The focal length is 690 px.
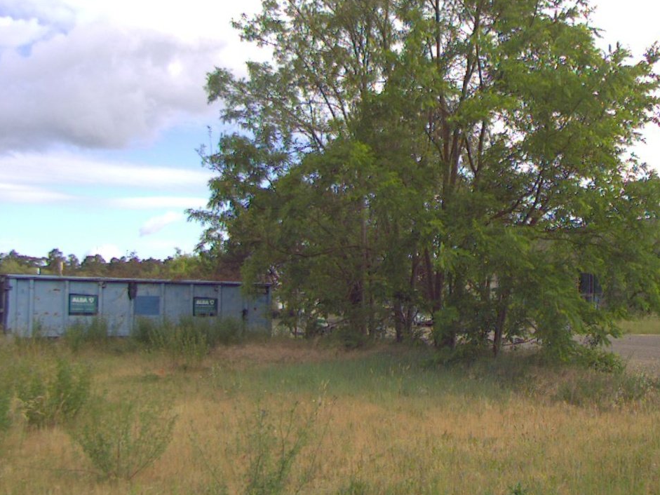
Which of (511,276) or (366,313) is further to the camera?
(366,313)

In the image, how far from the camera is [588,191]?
10161mm

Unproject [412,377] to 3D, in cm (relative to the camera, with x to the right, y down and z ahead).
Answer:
(125, 190, 1035)

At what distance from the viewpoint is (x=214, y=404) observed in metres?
8.54

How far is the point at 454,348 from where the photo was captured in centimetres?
1147

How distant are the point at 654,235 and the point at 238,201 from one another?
29.7 feet

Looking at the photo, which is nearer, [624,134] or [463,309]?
[624,134]

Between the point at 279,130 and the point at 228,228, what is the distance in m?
2.46

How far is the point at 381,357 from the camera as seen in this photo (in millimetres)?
11935

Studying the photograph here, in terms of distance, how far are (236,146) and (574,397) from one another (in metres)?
8.56

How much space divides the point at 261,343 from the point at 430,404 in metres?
6.05

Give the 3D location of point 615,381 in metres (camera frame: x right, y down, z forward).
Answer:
(4.04, 1.81, 9.37)

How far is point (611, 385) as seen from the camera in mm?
9243

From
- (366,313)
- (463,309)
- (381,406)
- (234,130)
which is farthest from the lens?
(234,130)

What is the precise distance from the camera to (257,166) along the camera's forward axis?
1512cm

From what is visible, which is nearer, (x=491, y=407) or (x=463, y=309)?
(x=491, y=407)

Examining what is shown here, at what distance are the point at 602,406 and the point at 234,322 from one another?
9.41 metres

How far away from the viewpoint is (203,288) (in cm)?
1866

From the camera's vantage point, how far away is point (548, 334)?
987 cm

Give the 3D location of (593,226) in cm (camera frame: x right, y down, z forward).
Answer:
(456, -37, 1166)

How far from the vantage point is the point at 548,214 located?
12335 mm

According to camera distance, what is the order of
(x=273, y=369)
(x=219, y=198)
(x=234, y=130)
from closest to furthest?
(x=273, y=369)
(x=219, y=198)
(x=234, y=130)

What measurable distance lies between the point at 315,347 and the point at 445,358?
2729 millimetres
